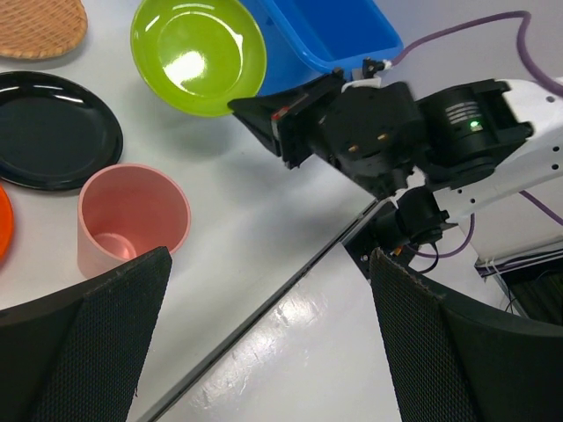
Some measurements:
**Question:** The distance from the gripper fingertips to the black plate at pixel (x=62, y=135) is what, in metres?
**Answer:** 0.35 m.

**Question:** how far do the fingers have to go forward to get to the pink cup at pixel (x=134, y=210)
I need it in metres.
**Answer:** 0.13 m.

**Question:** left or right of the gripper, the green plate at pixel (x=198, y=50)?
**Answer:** Left.

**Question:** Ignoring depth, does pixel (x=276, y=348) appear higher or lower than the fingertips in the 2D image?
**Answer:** Lower.

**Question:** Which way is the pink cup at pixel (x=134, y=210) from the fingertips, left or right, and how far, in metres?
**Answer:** Left by 0.14 m.

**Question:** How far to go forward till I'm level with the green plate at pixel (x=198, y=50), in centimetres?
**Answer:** 31 cm.

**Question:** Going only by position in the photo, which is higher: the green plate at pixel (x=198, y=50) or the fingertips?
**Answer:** The green plate at pixel (x=198, y=50).

